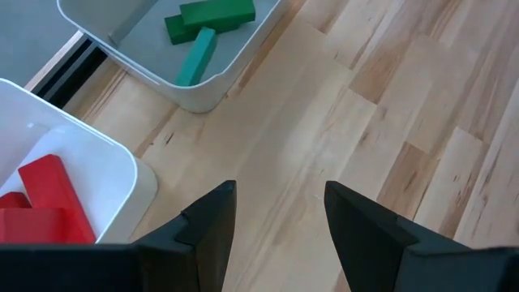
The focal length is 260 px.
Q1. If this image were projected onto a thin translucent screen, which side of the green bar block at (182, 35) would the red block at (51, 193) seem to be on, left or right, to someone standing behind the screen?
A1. right

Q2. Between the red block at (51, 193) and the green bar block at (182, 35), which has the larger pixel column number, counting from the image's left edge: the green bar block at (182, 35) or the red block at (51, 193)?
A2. the green bar block

